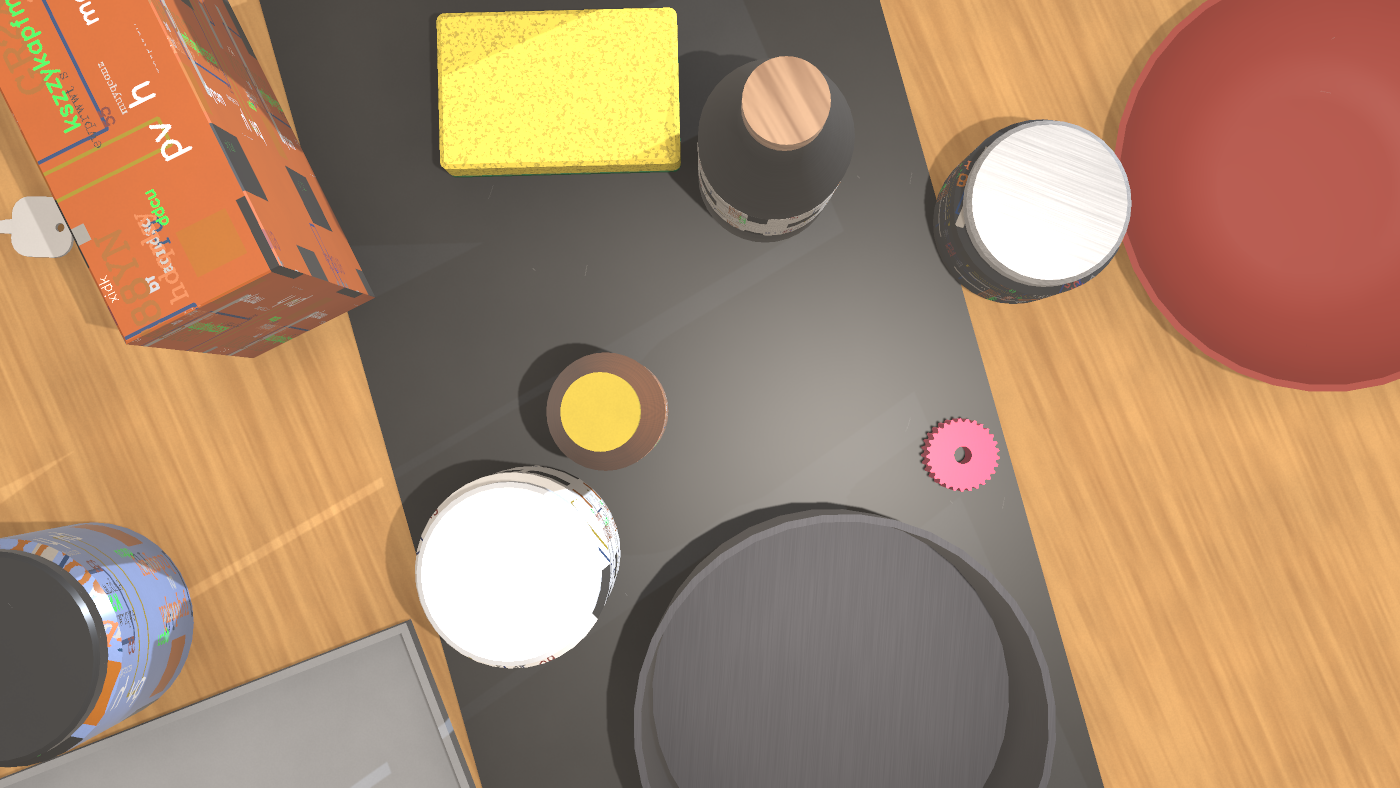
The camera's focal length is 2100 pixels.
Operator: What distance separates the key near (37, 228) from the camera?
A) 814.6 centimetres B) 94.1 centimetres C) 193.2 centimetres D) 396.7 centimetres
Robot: B) 94.1 centimetres
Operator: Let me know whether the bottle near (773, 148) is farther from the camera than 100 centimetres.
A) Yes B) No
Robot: B) No
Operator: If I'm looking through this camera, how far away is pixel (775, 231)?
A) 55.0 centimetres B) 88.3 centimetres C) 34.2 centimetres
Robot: B) 88.3 centimetres
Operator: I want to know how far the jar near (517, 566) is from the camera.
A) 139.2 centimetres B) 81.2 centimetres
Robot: B) 81.2 centimetres
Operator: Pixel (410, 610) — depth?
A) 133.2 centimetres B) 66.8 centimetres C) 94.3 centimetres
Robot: C) 94.3 centimetres
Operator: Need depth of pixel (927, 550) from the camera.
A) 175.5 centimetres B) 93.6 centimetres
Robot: B) 93.6 centimetres
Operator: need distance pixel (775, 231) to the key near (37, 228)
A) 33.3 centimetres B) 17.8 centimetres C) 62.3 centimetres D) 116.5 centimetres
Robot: A) 33.3 centimetres
